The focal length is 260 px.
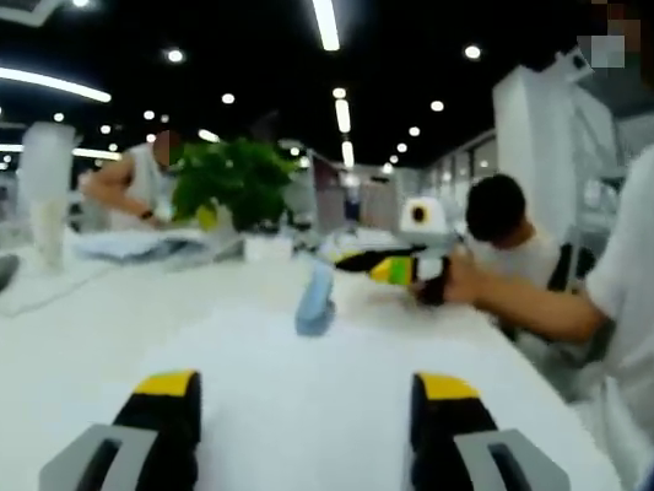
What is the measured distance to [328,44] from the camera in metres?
2.107

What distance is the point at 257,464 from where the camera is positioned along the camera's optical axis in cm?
8.9

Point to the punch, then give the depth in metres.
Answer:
[315, 297], 0.226 metres

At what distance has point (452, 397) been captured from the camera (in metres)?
0.082

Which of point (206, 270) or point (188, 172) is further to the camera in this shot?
point (188, 172)

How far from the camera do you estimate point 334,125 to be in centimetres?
502.1

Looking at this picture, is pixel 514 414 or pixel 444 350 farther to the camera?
pixel 444 350

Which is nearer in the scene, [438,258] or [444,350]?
[444,350]

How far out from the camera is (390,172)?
652.8cm

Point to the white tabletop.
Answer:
[71, 344]

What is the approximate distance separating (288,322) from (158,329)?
0.436 feet

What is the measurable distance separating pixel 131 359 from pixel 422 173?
276.72 inches

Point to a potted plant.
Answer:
(237, 177)

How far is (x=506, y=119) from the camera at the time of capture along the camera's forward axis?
217.2 centimetres

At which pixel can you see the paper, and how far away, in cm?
(292,405), 13.9 cm

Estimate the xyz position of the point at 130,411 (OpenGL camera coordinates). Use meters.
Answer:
(-0.067, -0.057, -0.057)

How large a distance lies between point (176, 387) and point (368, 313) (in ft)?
0.813

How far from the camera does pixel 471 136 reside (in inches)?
176.85

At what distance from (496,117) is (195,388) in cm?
348.7

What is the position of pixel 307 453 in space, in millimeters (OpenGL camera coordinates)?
(-9, -104, -101)

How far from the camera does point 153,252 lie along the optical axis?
1.427 feet
